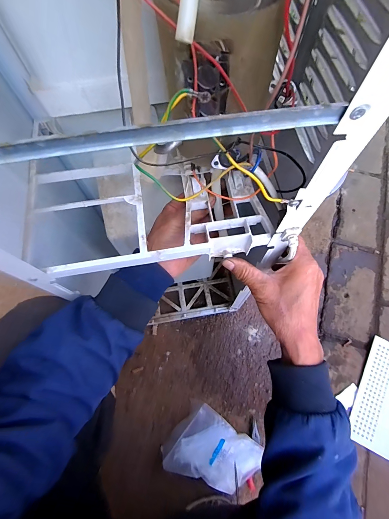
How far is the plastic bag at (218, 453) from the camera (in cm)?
60.8
